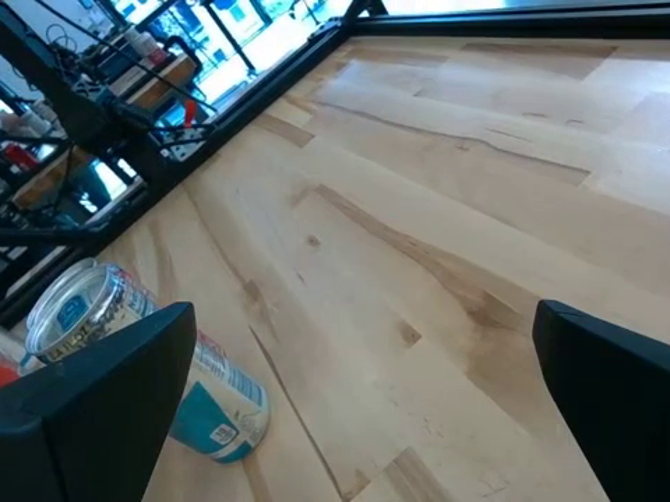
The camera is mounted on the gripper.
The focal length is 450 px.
Prompt: Pixel column 593, row 181 to pixel column 123, row 320, how far, in centimeters? Return JSON.
Response: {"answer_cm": 27.4}

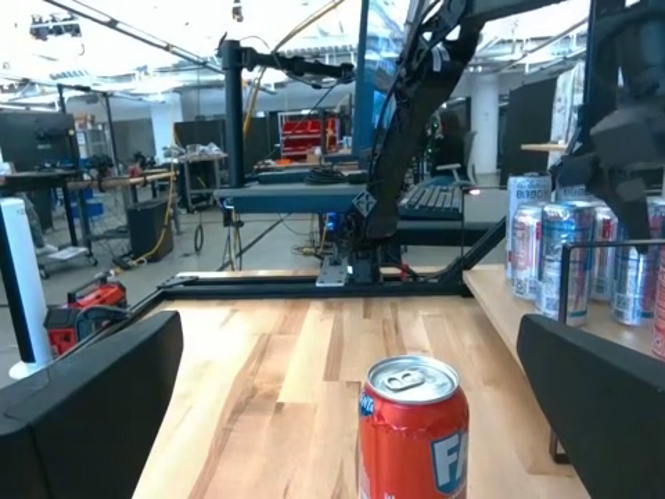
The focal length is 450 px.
Prompt: Pixel column 99, row 47 to pixel column 75, row 243, how far, in centimeters? Return JSON.
Response: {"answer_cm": 218.8}

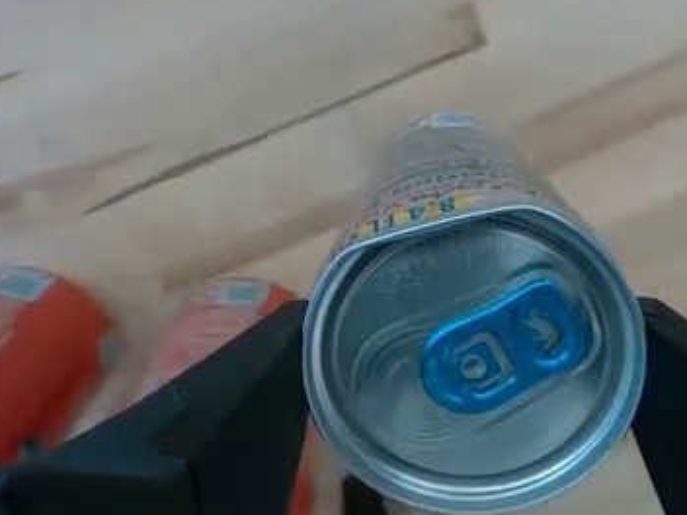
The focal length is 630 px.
Prompt: Pixel column 340, row 196 to pixel column 328, row 188, how far, in centimeters? Return JSON.
Response: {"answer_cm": 0.6}

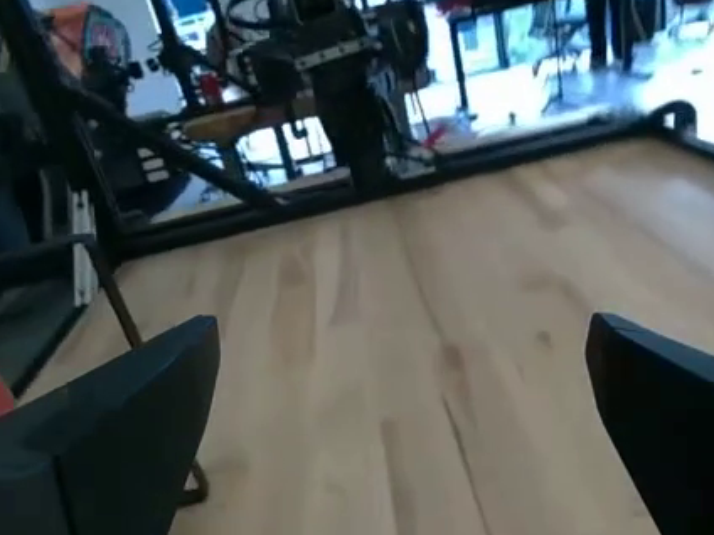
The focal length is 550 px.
Prompt: Pixel column 290, row 100 to pixel column 445, row 406, how far, in centimeters? Return JSON.
Response: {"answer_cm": 33.9}

